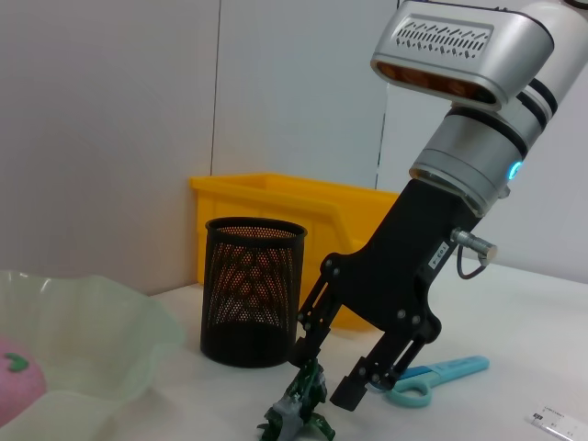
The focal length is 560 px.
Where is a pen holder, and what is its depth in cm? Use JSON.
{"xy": [254, 253], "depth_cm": 41.7}
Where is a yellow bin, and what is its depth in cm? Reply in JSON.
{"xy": [340, 215], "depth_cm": 49.7}
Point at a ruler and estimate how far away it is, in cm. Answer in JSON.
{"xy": [549, 420], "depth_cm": 35.4}
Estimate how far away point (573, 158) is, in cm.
79.7
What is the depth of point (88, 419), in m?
0.283
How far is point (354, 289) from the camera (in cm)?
33.9
